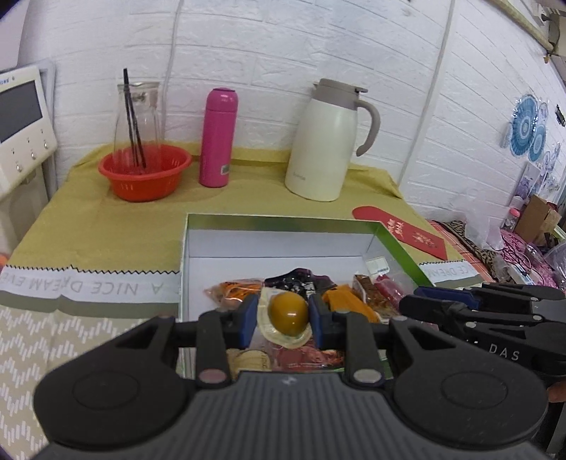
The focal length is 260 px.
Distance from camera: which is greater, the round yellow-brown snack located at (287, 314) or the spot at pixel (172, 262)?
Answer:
It would be the spot at pixel (172, 262).
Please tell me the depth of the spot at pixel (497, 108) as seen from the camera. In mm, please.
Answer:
675 mm, roughly.
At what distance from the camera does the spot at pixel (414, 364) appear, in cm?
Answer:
About 6.1 cm from the camera.
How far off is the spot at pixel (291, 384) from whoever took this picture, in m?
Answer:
The depth is 0.057 m.
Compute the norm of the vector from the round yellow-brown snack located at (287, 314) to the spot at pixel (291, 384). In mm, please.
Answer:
I'd say 81 mm.
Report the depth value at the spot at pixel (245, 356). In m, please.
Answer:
Approximately 0.203 m.
